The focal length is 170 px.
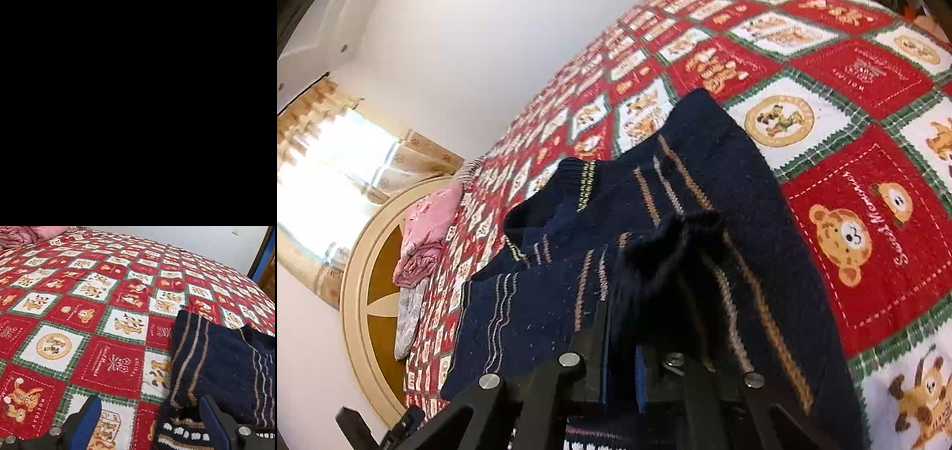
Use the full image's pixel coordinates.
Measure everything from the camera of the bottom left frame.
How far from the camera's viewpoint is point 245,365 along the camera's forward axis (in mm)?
229

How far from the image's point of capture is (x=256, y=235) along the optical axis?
1.540 meters

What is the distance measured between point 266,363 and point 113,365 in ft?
0.910

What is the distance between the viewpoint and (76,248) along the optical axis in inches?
24.71

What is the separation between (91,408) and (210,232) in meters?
2.282

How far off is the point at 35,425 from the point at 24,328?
157mm

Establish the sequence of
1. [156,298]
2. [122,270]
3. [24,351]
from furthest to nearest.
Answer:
[122,270]
[156,298]
[24,351]

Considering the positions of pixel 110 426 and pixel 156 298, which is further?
pixel 156 298

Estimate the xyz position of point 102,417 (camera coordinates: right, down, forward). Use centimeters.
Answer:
(-3.8, 8.2, 16.0)

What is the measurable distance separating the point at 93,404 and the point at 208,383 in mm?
141

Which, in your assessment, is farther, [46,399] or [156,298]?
[156,298]

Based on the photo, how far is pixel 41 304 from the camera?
0.279 m

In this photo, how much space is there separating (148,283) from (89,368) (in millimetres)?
330

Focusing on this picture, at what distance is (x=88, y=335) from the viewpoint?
24.8cm

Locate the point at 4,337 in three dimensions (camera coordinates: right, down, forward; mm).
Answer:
(-208, -7, 202)

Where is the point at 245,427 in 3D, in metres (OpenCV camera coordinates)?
(0.057, 0.046, 0.066)

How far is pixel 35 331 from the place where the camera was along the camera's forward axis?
22.6 centimetres

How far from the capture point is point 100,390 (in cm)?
18.4

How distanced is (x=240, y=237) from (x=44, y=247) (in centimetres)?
224.3

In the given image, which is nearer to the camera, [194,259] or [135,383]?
[135,383]

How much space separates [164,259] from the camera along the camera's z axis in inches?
27.55

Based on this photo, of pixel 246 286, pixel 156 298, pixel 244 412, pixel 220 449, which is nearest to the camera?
pixel 220 449

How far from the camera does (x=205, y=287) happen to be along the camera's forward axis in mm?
514
